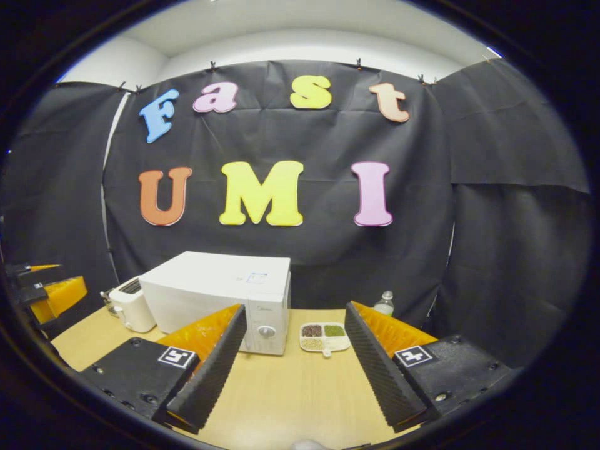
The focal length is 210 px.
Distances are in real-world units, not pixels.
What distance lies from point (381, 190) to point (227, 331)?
83.6 centimetres

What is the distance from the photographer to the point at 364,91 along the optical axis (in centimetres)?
75.8

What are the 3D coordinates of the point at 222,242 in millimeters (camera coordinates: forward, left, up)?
(822, 336, -87)

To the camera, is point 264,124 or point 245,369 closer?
point 245,369

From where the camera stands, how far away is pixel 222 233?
0.817 meters

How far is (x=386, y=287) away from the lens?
0.829m

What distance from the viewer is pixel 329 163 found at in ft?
2.643

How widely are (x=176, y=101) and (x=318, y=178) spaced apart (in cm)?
90.4

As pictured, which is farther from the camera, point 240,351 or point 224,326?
point 240,351

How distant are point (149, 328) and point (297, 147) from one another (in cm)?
99.3

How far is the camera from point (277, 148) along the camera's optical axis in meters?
0.802

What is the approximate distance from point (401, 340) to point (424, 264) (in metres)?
0.923

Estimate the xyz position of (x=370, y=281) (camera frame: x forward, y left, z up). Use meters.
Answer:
(0.829, -0.320, -0.286)

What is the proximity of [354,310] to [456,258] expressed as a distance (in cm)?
94.8

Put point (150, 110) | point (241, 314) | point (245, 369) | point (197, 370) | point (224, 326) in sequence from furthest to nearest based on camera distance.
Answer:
1. point (150, 110)
2. point (245, 369)
3. point (241, 314)
4. point (224, 326)
5. point (197, 370)

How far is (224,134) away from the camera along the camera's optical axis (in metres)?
0.761

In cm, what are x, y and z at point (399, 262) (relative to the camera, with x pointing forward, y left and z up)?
(81.7, -45.3, -19.1)

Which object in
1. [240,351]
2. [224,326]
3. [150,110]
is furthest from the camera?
[150,110]

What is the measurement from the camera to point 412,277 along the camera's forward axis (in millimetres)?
819

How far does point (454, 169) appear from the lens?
2.410ft

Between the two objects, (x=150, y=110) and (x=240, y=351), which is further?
(x=150, y=110)

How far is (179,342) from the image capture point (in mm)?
75

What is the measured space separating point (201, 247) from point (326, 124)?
848 millimetres
